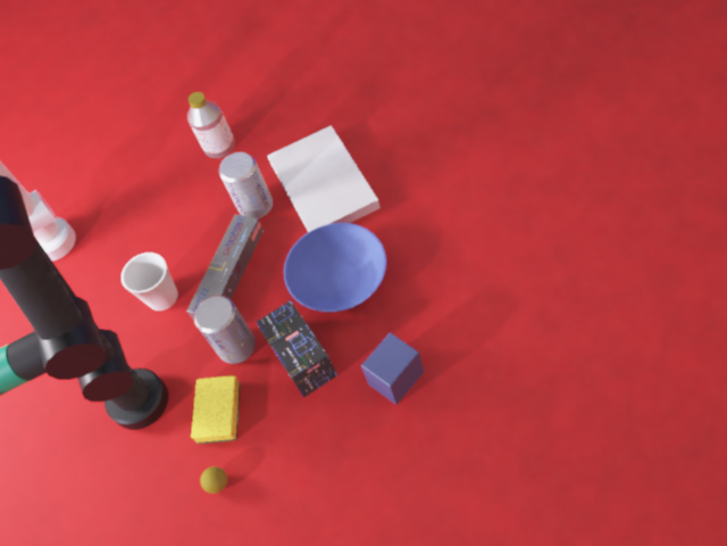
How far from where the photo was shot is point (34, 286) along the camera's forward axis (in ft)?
3.166

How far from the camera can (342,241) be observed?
1419 millimetres

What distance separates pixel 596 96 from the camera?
1516 millimetres

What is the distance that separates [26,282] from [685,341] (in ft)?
3.088

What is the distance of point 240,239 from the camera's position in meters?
1.433

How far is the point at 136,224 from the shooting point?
1.540 metres

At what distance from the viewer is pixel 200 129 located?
4.993 feet

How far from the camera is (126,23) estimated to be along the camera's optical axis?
6.066ft

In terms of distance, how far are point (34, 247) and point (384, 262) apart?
1.920 ft

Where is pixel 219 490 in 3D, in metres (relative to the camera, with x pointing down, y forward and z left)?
(0.327, 1.222, 0.216)

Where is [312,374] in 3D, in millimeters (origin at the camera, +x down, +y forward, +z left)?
(158, 1259, 79)

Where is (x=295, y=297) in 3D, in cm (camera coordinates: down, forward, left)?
(4.1, 134.4, 11.2)

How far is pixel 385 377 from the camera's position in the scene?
120.8cm

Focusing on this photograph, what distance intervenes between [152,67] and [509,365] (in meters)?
1.028

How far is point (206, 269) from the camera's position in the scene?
4.793ft

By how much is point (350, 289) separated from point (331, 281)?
39 millimetres

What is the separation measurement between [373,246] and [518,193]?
0.281 metres
